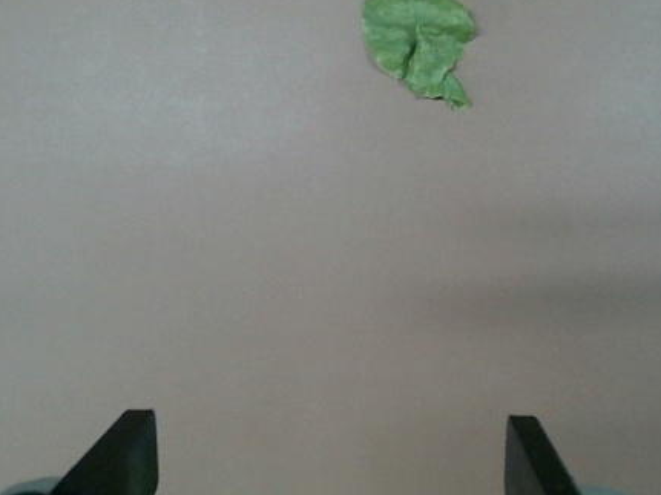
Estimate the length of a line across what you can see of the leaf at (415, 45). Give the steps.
Physical size ≈ 9.8 cm
Opposite edges: (367, 45), (465, 45)
Size in the image = 465 - 367 = 98 px
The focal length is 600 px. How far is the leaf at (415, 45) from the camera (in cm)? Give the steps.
Distance = focal length * physical size / size in the image = 600 * 9.8 / 98 = 60.0 cm
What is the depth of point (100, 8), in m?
0.599
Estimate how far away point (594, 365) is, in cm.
64.1
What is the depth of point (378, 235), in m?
0.626
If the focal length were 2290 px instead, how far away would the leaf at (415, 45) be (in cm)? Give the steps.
Distance = focal length * physical size / size in the image = 2290 * 9.8 / 98 = 229.0 cm
